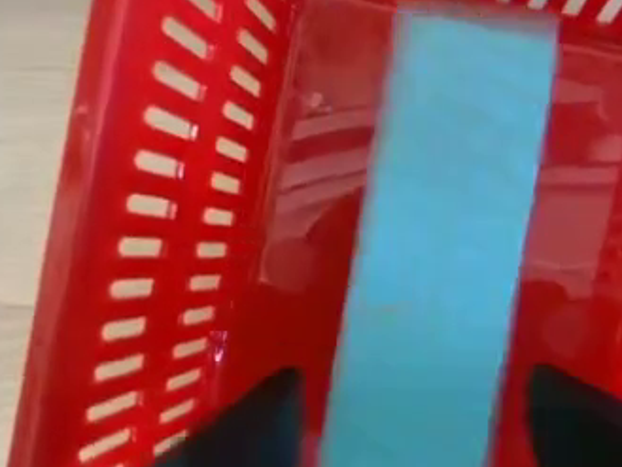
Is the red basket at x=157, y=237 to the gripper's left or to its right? left
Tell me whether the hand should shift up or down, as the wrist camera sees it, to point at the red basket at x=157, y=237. up
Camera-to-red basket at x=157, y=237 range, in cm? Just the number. 10.1
